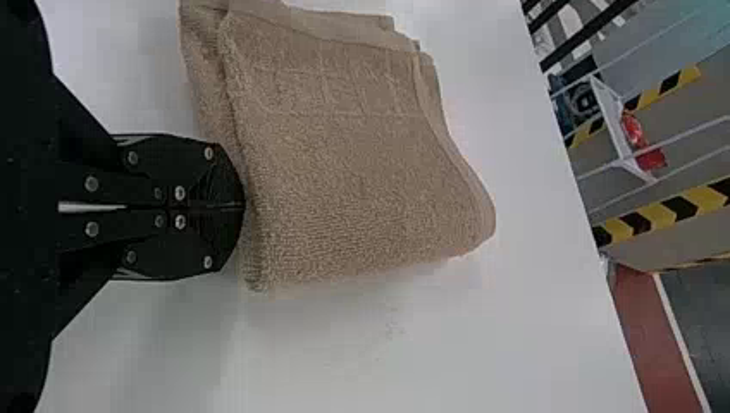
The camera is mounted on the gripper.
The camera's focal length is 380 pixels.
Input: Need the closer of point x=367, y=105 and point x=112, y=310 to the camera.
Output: point x=112, y=310
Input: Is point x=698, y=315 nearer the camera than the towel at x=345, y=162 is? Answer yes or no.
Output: no
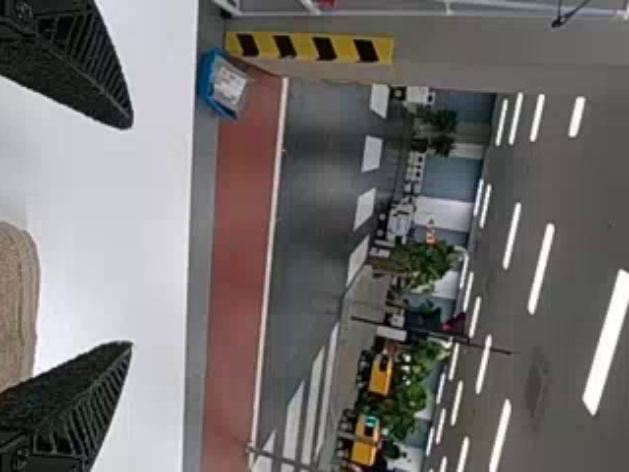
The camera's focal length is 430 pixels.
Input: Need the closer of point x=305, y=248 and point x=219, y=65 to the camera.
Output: point x=219, y=65
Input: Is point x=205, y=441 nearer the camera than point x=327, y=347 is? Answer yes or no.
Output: yes
